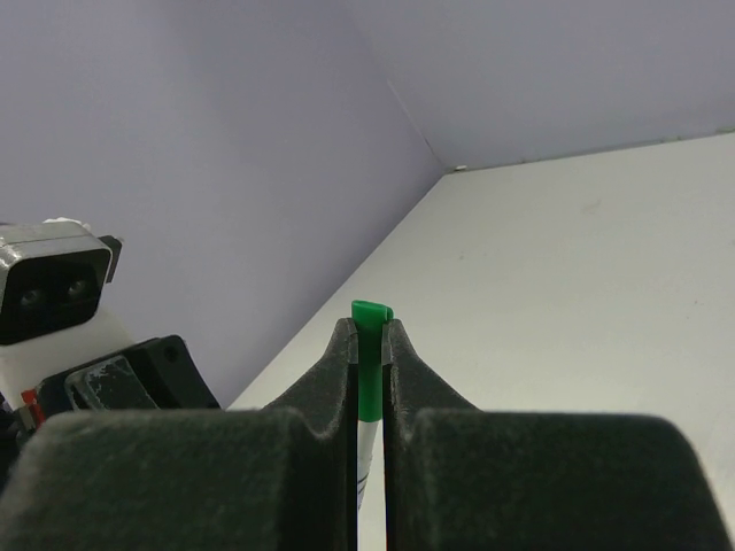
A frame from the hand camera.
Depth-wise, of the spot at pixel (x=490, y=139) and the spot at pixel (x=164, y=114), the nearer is the spot at pixel (x=164, y=114).
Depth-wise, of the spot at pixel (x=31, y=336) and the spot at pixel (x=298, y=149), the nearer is the spot at pixel (x=31, y=336).
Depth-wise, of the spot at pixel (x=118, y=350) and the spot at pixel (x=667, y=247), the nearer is the spot at pixel (x=118, y=350).
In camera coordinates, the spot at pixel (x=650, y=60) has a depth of 52.4 cm.
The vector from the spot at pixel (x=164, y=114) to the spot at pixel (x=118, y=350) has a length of 56.4 cm.
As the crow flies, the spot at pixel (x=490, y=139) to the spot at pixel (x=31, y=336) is 74.7 cm.
